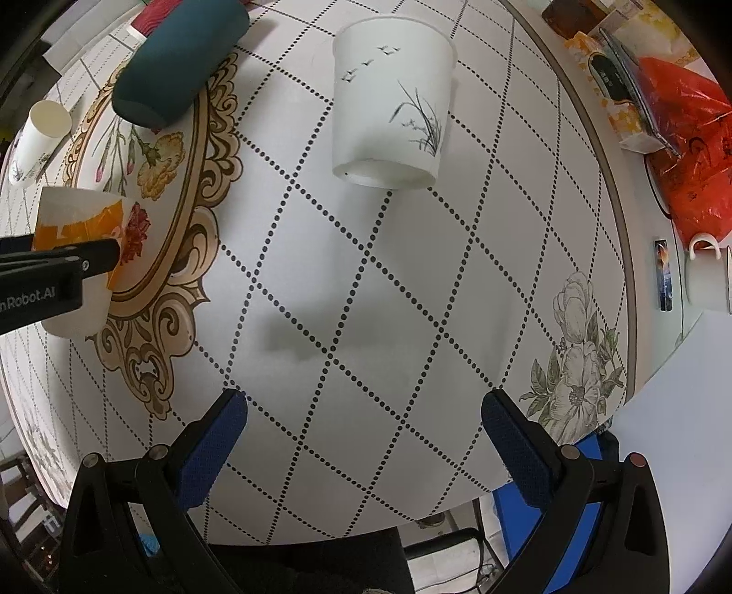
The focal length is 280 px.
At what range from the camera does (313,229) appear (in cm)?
16.5

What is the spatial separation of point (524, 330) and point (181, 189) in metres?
0.265

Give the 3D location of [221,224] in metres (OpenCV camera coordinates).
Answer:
(-0.093, -0.056, 0.160)

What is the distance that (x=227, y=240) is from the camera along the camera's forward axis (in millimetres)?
161

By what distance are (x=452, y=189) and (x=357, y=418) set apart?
164mm

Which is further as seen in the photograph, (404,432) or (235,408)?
(404,432)

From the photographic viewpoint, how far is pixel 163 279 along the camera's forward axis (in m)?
0.159

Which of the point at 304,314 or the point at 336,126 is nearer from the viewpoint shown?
the point at 336,126

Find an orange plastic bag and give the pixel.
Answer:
(690, 151)

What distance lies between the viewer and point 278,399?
0.172 metres

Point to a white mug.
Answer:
(706,278)

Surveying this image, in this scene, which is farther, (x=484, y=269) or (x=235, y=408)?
(x=484, y=269)

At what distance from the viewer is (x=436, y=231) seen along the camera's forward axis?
0.559ft

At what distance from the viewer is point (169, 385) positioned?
165 millimetres

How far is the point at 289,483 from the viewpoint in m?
0.176

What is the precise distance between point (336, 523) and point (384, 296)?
0.611ft

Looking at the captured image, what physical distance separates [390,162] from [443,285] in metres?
0.085

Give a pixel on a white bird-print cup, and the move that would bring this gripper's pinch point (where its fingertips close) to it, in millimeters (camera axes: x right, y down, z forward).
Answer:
(391, 103), offset (11, -131, -26)

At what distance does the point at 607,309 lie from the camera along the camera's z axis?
0.187m

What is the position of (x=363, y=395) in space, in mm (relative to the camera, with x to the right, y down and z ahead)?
(-1, 55, 175)
